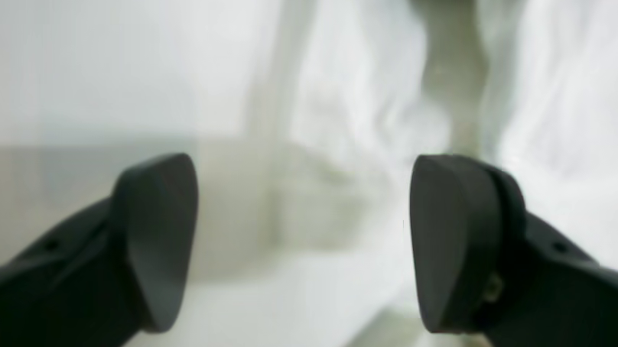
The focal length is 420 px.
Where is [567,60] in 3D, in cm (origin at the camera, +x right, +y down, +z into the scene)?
(10.1, -4.4, 16.5)

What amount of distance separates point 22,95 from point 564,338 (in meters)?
0.133

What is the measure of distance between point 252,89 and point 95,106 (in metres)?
0.043

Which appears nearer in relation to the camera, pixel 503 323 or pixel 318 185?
pixel 503 323

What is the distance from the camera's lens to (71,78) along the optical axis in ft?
0.373

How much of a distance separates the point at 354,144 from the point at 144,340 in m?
0.085

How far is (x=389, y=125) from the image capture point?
14.0 cm

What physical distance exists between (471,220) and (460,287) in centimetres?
1.4

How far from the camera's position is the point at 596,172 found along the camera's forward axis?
167mm

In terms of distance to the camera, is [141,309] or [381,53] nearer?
[141,309]

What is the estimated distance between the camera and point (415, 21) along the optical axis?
0.147 meters

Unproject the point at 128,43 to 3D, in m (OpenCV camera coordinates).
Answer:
(-0.050, -0.036, 0.119)

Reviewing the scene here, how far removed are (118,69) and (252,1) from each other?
4.4 centimetres

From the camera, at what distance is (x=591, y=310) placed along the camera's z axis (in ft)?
0.204

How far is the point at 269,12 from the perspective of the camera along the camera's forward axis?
13.2 centimetres

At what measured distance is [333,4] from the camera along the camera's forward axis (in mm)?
138

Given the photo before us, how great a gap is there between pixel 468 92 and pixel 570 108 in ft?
0.159

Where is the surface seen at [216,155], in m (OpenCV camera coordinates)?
(-0.027, -0.005, 0.123)

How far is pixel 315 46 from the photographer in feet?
0.443

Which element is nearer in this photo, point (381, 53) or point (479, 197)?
point (479, 197)

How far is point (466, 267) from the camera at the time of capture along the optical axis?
0.077m
